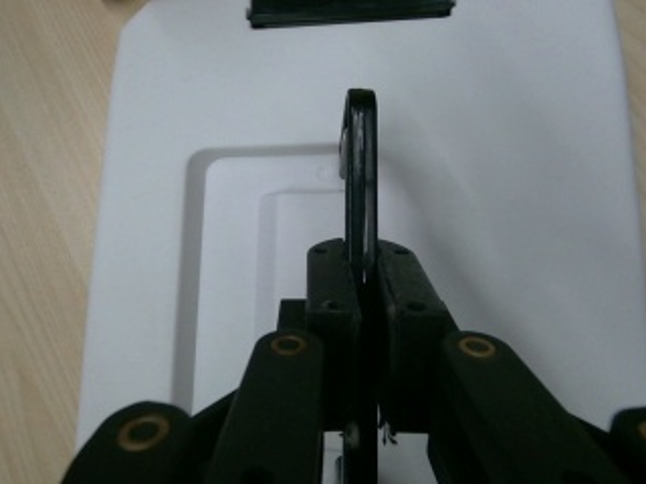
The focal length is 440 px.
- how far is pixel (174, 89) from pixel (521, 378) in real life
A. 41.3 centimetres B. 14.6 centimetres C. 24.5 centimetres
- B. 14.6 centimetres
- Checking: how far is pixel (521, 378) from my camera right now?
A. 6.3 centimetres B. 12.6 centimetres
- A. 6.3 centimetres
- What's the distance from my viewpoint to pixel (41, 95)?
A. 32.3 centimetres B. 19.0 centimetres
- B. 19.0 centimetres
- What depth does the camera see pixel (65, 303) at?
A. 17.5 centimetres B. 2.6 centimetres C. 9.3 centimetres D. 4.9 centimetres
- A. 17.5 centimetres
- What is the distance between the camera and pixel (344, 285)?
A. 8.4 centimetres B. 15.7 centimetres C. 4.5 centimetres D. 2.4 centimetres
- A. 8.4 centimetres
